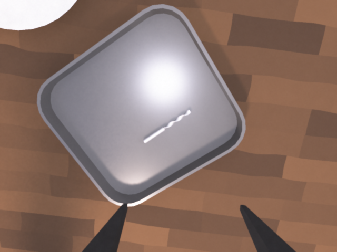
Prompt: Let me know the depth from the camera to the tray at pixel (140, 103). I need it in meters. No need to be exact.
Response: About 0.33 m from the camera.

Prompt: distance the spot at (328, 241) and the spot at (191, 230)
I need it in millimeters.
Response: Looks like 238 mm.

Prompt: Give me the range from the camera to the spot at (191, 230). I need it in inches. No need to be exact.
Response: 15 in.

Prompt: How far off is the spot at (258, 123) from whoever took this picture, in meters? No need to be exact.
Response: The camera is 0.34 m from the spot at (258, 123).

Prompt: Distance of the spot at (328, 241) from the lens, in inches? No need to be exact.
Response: Somewhere near 15 in.

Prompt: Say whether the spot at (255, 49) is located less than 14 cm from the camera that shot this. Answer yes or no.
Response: no

